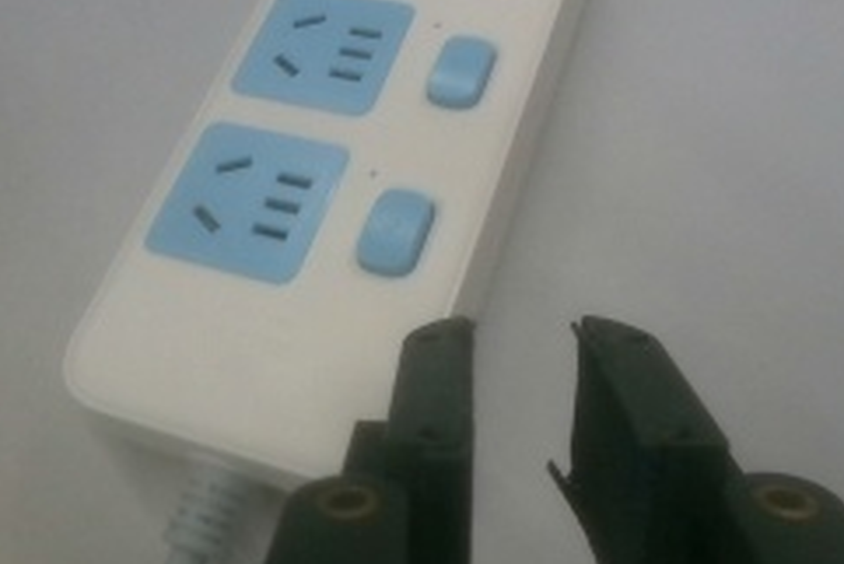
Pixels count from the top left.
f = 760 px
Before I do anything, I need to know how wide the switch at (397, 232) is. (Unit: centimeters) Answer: ~1.2 cm
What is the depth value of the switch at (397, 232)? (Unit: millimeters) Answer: ~149 mm
